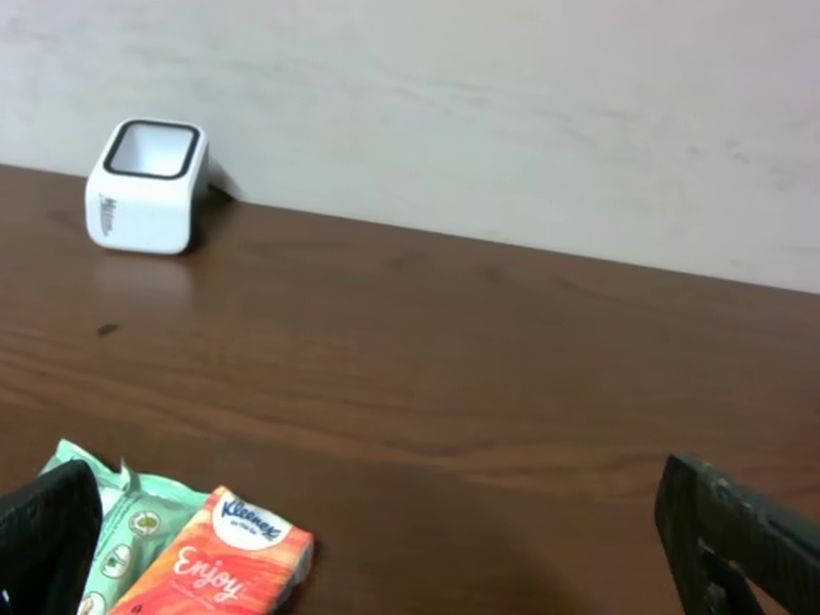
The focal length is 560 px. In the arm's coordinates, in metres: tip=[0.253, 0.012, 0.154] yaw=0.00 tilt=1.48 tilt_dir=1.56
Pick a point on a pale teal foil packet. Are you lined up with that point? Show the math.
Pale teal foil packet: pixel (147, 504)
Where the gripper would land if it went straight down: below the picture
Gap right in the picture ≈ -0.083 m
Gap up in the picture ≈ 0.099 m
Picture right, in the arm's axes = (cos(yaw), sin(yaw)) = (cos(0.00), sin(0.00)) = (1.000, 0.000)
Picture up, in the arm's axes = (-sin(yaw), cos(yaw)) = (0.000, 1.000)
Move = gap right · picture right + gap up · picture up = -0.083 · (1.000, 0.000) + 0.099 · (0.000, 1.000) = (-0.083, 0.099) m
Target = tip + move = (0.253, 0.012) + (-0.083, 0.099) = (0.170, 0.111) m
Distance to move = √((-0.083)² + 0.099²) = 0.129 m
Lined up (within 0.02 m)? 0.129 ≥ 0.02, so no
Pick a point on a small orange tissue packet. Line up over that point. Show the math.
Small orange tissue packet: pixel (231, 566)
Where the gripper would land if it went straight down: below the picture
Gap right in the picture ≈ -0.041 m
Gap up in the picture ≈ 0.072 m
Picture right, in the arm's axes = (cos(yaw), sin(yaw)) = (cos(0.00), sin(0.00)) = (1.000, 0.000)
Picture up, in the arm's axes = (-sin(yaw), cos(yaw)) = (0.000, 1.000)
Move = gap right · picture right + gap up · picture up = -0.041 · (1.000, 0.000) + 0.072 · (0.000, 1.000) = (-0.041, 0.072) m
Target = tip + move = (0.253, 0.012) + (-0.041, 0.072) = (0.212, 0.084) m
Distance to move = √((-0.041)² + 0.072²) = 0.083 m
Already lined up (within 0.02 m)? 0.083 ≥ 0.02, so no
